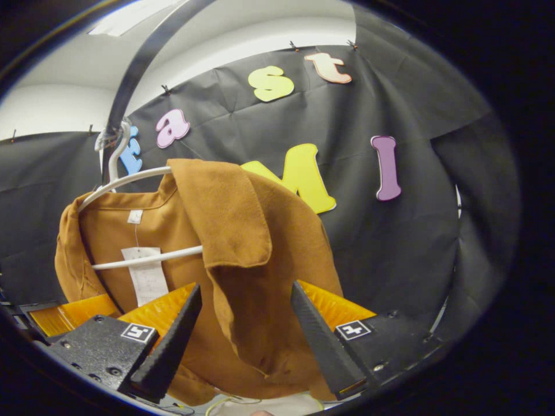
**Question:** Compute the depth of pixel (x=358, y=143) in camera coordinates. Tell me briefly.
**Answer:** Depth: 71.3 cm.

**Question:** Compare the depth of pixel (x=370, y=147) and pixel (x=102, y=222). Which is farther? Tell me briefly.
**Answer:** Pixel (x=370, y=147) lies farther out.

**Question:** i need the depth for pixel (x=307, y=177)
Tell me briefly.
**Answer:** About 73.0 cm from the camera.

**Question:** What's the z-distance of pixel (x=309, y=119) from the camera? Tell me briefly.
**Answer:** I'd say 72.9 cm.

**Question:** what depth is pixel (x=395, y=164) at
Tell me briefly.
**Answer:** Approximately 70.2 cm.

**Question:** How far from the camera would you say pixel (x=326, y=137) is? Tell me briefly.
**Answer:** It's roughly 72.5 cm from the lens.

